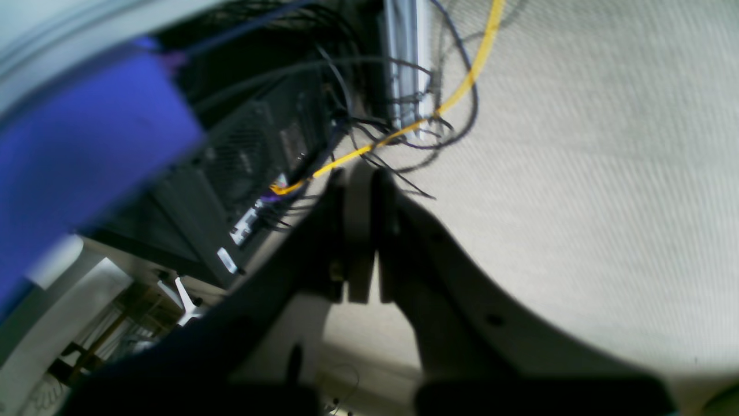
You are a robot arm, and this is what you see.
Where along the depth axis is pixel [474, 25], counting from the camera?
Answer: 48.4 centimetres
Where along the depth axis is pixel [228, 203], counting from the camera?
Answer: 44.9 centimetres
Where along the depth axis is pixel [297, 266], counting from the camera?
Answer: 7.4 centimetres
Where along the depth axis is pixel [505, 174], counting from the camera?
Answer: 63.1 centimetres
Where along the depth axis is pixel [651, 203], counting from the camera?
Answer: 56.1 centimetres
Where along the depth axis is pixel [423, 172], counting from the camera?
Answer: 69.7 centimetres
